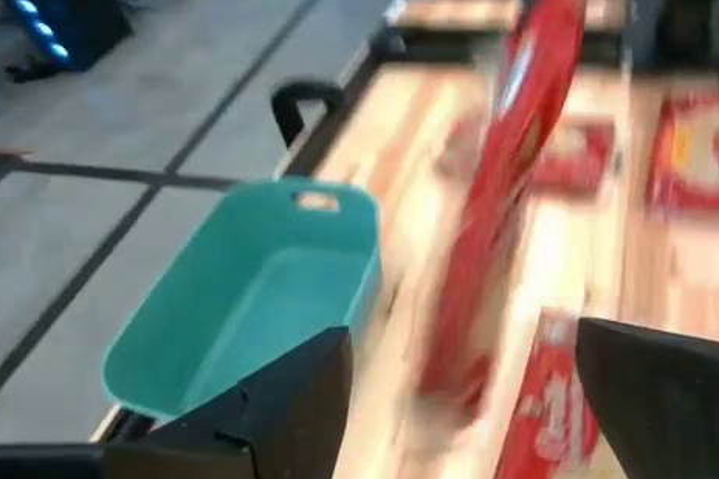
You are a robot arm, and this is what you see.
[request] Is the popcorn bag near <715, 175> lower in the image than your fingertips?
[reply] no
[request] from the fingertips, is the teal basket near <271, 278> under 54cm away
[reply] yes
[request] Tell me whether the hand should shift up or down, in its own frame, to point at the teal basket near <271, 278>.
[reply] down
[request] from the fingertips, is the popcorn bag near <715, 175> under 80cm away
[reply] yes
